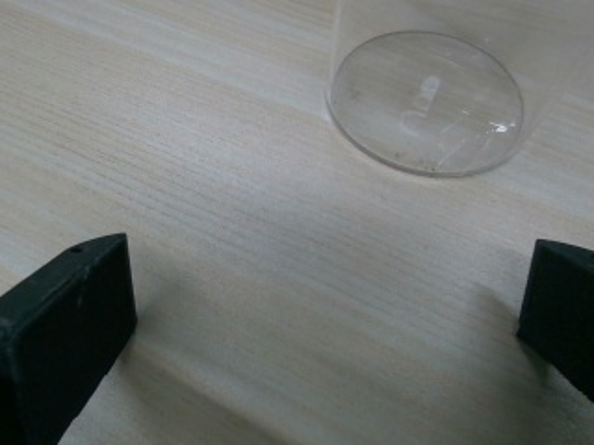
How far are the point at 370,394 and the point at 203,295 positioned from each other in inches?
1.80

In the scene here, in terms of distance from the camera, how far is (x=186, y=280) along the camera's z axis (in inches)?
4.01

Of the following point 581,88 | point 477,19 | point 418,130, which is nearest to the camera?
point 477,19

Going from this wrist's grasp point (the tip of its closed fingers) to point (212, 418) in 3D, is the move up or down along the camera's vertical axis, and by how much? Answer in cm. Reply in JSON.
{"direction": "down", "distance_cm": 3.7}

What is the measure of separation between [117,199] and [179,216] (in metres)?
0.019

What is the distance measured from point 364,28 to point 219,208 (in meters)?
0.059

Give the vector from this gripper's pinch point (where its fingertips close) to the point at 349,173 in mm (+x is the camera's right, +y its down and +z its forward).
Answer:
(9, -21, 5)

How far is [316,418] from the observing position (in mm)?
88

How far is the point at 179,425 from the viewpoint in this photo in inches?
3.43

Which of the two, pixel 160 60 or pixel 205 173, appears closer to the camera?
pixel 205 173

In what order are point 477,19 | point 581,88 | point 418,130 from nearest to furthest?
point 477,19 < point 418,130 < point 581,88

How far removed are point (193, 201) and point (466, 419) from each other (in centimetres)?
8.6

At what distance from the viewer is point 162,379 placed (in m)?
0.091

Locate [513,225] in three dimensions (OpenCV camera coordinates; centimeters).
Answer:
(5.9, 0.1, 11.0)

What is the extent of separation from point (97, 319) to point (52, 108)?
0.296ft

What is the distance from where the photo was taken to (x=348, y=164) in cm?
11.9

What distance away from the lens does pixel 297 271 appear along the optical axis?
0.103 m

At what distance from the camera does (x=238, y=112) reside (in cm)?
12.7

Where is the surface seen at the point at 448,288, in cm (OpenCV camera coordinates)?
(3.8, 1.7, 10.2)

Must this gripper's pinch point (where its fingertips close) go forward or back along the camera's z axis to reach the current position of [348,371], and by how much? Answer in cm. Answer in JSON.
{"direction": "back", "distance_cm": 2.0}

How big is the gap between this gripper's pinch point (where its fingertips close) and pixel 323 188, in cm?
1.6

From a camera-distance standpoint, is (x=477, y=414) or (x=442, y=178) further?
(x=442, y=178)

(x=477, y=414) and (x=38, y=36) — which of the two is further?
(x=38, y=36)

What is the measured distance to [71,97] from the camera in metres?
0.129

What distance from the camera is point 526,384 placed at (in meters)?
0.092

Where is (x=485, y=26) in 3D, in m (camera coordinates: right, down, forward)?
(0.039, -0.041, 0.085)
